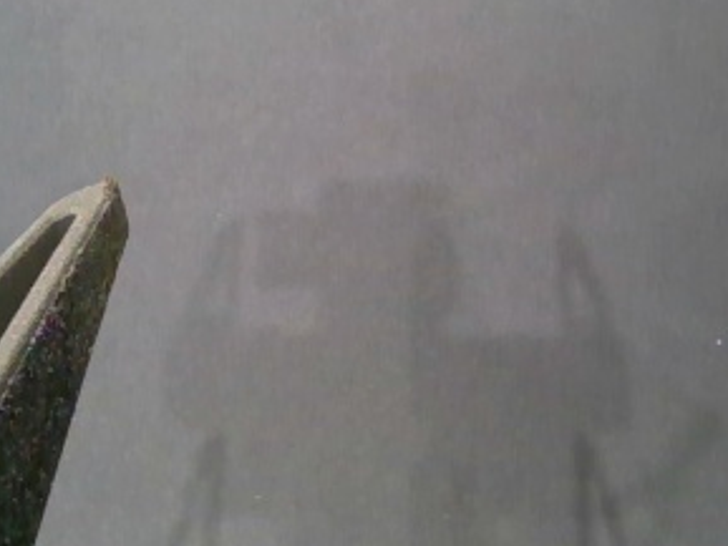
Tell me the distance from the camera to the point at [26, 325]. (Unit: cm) 9.3
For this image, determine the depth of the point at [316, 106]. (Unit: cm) 28.2
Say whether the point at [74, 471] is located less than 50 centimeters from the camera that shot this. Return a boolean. true
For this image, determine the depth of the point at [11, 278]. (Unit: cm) 10.0
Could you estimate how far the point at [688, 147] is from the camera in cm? 27.5
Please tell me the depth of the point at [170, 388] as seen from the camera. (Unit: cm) 24.6
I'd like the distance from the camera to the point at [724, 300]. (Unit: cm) 25.4
